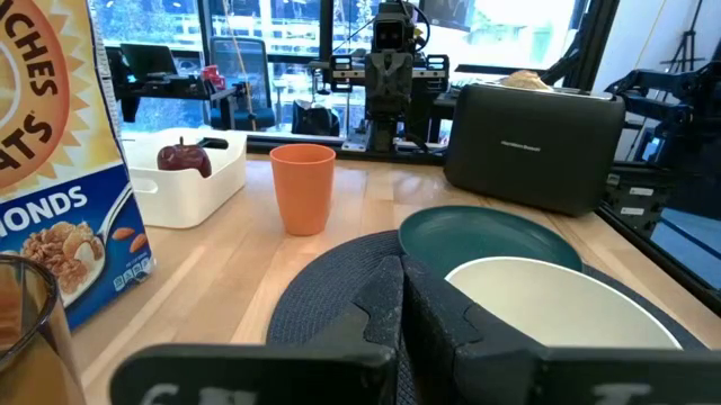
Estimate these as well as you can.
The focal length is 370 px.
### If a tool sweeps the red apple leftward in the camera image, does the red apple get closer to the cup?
no

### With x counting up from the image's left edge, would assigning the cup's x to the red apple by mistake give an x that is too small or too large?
too large

